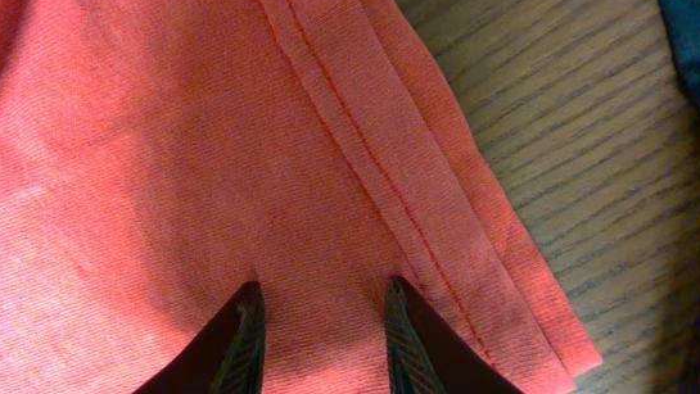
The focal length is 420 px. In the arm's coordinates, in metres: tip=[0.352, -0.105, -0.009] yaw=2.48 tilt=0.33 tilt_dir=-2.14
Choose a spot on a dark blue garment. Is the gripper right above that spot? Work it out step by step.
Dark blue garment: at (699, 9)
Going straight down, the gripper lands at: (322, 310)
Error right in the picture ≈ 0.076 m
Error up in the picture ≈ 0.067 m
Picture right, in the arm's axes = (cos(yaw), sin(yaw)) = (cos(2.48), sin(2.48)) = (-0.789, 0.614)
Picture up, in the arm's axes = (-sin(yaw), cos(yaw)) = (-0.614, -0.789)
Move = error right × picture right + error up × picture up = 0.076 × (-0.789, 0.614) + 0.067 × (-0.614, -0.789) = (-0.101, -0.006) m
New position = tip + move = (0.352, -0.105) + (-0.101, -0.006) = (0.251, -0.111) m
Length of the move = √((-0.101)² + (-0.006)²) = 0.101 m
Lined up (within 0.02 m)? 0.101 ≥ 0.02, so no
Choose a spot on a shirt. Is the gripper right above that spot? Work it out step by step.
Shirt: at (108, 163)
Going straight down, the gripper lands at: (322, 310)
Error right in the picture ≈ -0.049 m
Error up in the picture ≈ 0.034 m
Picture right, in the arm's axes = (cos(yaw), sin(yaw)) = (cos(2.48), sin(2.48)) = (-0.789, 0.614)
Picture up, in the arm's axes = (-sin(yaw), cos(yaw)) = (-0.614, -0.789)
Move = error right × picture right + error up × picture up = -0.049 × (-0.789, 0.614) + 0.034 × (-0.614, -0.789) = (0.018, -0.057) m
New position = tip + move = (0.352, -0.105) + (0.018, -0.057) = (0.370, -0.162) m
Length of the move = √(0.018² + (-0.057)²) = 0.060 m
Lined up (within 0.02 m)? 0.060 ≥ 0.02, so no
